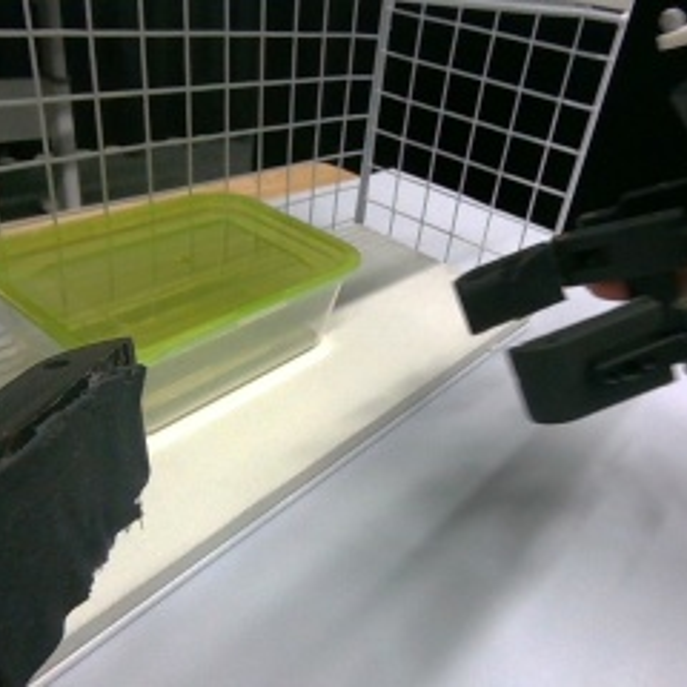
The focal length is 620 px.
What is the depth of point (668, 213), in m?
0.224
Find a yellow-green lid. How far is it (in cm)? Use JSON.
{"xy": [164, 264], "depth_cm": 29.6}
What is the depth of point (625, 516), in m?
0.279
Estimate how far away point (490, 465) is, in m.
0.294
